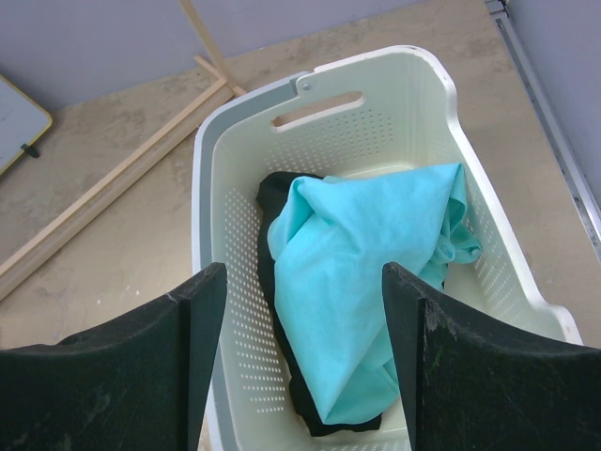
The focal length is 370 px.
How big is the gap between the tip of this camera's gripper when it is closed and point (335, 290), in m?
0.19

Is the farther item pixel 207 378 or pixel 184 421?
pixel 207 378

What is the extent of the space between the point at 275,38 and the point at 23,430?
0.78 metres

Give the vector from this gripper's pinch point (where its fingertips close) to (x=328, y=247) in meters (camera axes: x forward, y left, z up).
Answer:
(0.202, -0.022, 0.000)

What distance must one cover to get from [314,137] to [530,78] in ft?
1.21

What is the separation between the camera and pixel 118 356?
0.212 feet

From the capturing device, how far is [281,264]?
14.89 inches

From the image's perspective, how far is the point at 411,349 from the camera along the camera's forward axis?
0.11 m

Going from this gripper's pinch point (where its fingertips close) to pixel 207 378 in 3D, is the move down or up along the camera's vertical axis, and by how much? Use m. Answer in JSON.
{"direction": "down", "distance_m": 0.032}

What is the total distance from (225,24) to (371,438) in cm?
71.1

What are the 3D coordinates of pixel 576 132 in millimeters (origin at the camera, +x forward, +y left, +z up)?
(500, -370, 134)

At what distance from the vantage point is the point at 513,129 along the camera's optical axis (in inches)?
20.30

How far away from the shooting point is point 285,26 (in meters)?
0.70

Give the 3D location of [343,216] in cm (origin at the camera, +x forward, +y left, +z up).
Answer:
(33.3, -3.3, 1.3)

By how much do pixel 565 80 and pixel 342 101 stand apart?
1.093ft

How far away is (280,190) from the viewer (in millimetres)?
471

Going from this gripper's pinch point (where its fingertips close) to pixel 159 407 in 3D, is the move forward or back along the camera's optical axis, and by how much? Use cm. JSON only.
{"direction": "back", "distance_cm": 6.8}

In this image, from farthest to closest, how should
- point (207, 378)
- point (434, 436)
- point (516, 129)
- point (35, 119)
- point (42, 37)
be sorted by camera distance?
point (35, 119) > point (42, 37) > point (516, 129) > point (207, 378) > point (434, 436)

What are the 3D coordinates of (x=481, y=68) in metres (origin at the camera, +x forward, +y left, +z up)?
(0.572, -0.274, 0.254)

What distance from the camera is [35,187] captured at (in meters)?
0.74

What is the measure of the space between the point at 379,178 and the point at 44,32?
720mm

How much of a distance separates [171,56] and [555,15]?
0.66 m

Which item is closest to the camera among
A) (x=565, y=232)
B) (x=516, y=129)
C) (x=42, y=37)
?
(x=565, y=232)

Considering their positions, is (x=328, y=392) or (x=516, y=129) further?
(x=516, y=129)

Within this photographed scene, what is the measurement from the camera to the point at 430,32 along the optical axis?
628mm

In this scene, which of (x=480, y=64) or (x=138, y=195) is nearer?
(x=480, y=64)

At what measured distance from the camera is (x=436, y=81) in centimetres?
35.4
